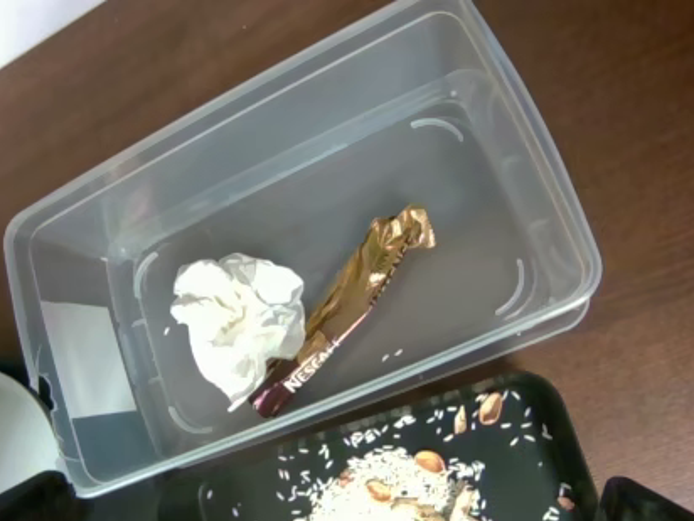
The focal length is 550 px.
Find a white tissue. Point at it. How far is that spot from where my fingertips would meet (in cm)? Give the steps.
Where the fingertips would meet: pixel (330, 503), depth ≈ 9.5 cm
White tissue: pixel (238, 306), depth ≈ 35.5 cm
Forward = object depth − fingertip depth = 35.5 − 9.5 = 26.0 cm
Right of the fingertips ≈ -6.0 cm
Down from the fingertips ≈ -3.2 cm
Straight-line distance = √(forward² + right² + down²) = √(26.0² + (-6.0)² + (-3.2)²) = 26.9 cm
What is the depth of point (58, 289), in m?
0.366
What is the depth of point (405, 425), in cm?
36.3
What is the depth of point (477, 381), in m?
0.353
